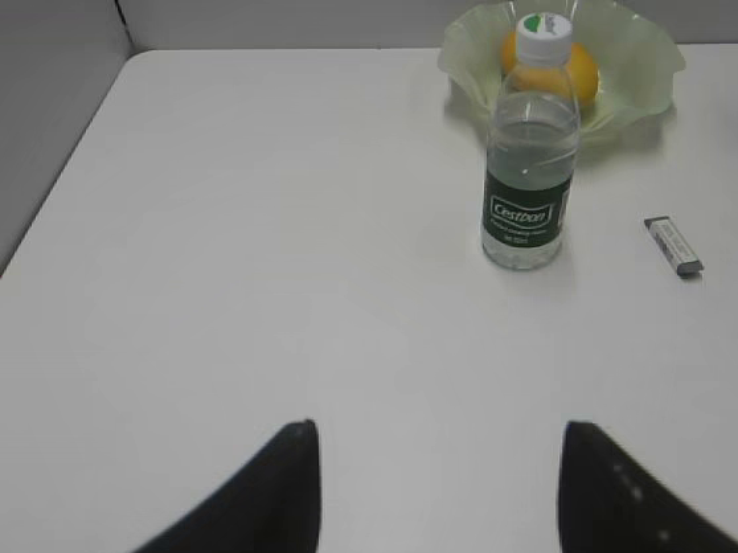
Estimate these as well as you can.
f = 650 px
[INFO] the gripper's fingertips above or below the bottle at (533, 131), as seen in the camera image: below
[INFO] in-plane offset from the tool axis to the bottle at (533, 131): 62 millimetres right, 27 millimetres up
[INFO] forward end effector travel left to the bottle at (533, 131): 303 millimetres
